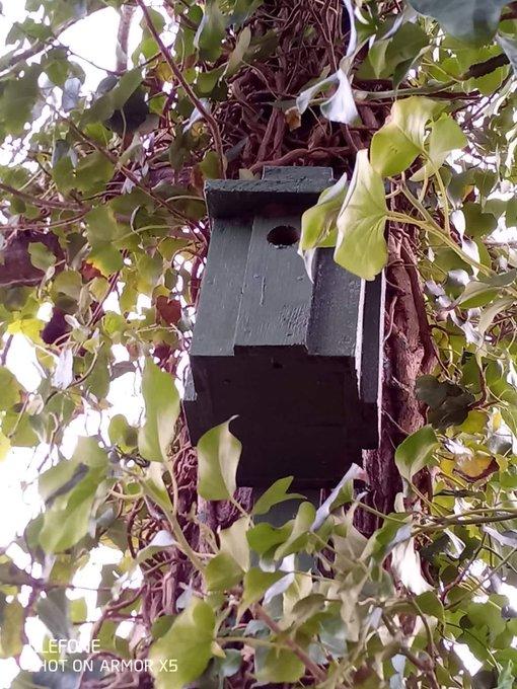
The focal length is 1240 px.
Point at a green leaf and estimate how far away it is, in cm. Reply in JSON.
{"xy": [363, 223], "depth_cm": 95.6}
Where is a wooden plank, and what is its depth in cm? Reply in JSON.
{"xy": [274, 291], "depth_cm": 109.2}
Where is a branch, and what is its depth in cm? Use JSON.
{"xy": [291, 644], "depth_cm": 92.1}
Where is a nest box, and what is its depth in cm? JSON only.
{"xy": [282, 337], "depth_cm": 105.4}
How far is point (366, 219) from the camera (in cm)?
95.5
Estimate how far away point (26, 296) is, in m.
1.52
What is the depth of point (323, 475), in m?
1.18
